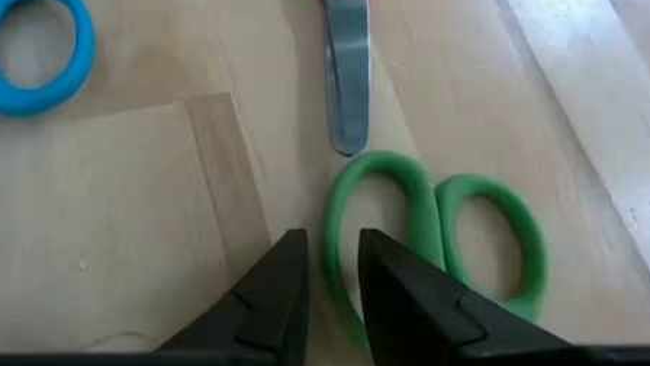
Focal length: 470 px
ok so the spot at pixel [604, 301] and the spot at pixel [84, 211], which one is further away from the camera in this shot
Answer: Of the spot at pixel [604, 301] and the spot at pixel [84, 211], the one farther from the camera is the spot at pixel [604, 301].
How far into the scene is the spot at pixel [438, 176], counting from the camera?
Answer: Looking through the camera, the spot at pixel [438, 176] is about 13.2 cm away.
Depth check: which is nearer the camera, the spot at pixel [190, 272] or the spot at pixel [451, 135]?
Answer: Depth-wise, of the spot at pixel [190, 272] and the spot at pixel [451, 135], the nearer is the spot at pixel [190, 272].
Checking: how far is the spot at pixel [190, 272] from the spot at pixel [451, 135]?
Answer: A straight line from the spot at pixel [190, 272] to the spot at pixel [451, 135] would be 8.0 cm long.
How far off is the spot at pixel [338, 215] from whoever took this picture?
Answer: The camera sees the spot at pixel [338, 215] at a depth of 11.7 cm.
Find the distance between the spot at pixel [293, 141] and the camera.
Answer: In this image, the depth of the spot at pixel [293, 141] is roughly 12.3 cm.
Could you work out the distance between the spot at pixel [84, 211] and the spot at pixel [604, 301]?
Answer: The spot at pixel [84, 211] and the spot at pixel [604, 301] sit about 14.0 cm from each other.
